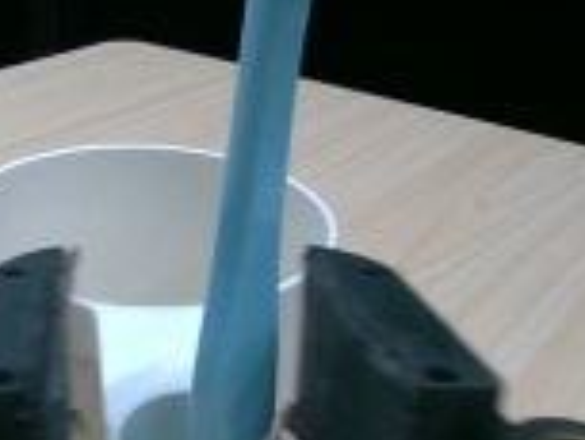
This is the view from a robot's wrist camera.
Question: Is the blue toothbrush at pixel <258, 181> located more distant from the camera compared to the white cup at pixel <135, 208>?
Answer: No.

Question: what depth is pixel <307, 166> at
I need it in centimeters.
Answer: Around 45.8 cm.

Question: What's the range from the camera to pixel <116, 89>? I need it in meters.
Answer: Around 0.554 m.

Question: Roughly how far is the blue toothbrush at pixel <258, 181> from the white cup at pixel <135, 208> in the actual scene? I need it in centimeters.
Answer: Around 12.6 cm.

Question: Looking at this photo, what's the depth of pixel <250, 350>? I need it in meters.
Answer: Around 0.082 m.

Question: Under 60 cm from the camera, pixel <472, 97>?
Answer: No.

